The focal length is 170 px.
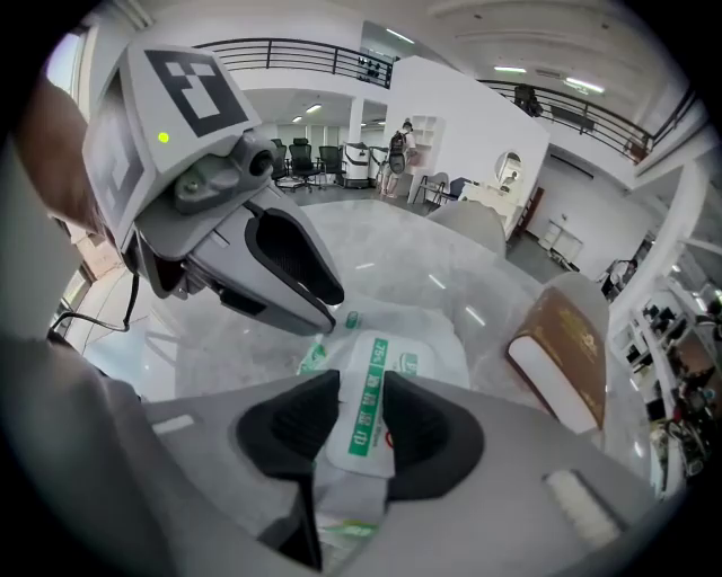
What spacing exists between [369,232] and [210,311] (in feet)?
1.07

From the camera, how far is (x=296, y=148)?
3.05 meters

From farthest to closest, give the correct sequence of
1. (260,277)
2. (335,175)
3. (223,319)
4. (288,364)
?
(335,175) → (223,319) → (288,364) → (260,277)

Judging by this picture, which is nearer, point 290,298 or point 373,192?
point 290,298

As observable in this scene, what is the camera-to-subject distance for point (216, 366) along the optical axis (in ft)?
0.43

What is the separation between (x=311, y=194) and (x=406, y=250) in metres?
3.85

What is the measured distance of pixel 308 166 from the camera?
11.144ft

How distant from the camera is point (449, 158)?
275.7cm

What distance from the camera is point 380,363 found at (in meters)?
0.12

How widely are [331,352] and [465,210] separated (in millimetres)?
716

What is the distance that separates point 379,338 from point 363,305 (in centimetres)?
3.6

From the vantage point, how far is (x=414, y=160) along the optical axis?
3.31 metres

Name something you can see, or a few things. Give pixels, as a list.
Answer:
- book (560, 343)

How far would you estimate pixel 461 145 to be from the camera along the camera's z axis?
2438 mm

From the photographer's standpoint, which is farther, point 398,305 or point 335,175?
point 335,175

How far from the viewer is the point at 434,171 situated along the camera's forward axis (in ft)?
10.38

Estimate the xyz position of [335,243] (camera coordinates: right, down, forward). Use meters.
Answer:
(-0.048, -0.083, 0.317)

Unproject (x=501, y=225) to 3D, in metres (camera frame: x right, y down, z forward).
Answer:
(0.518, -0.228, 0.503)
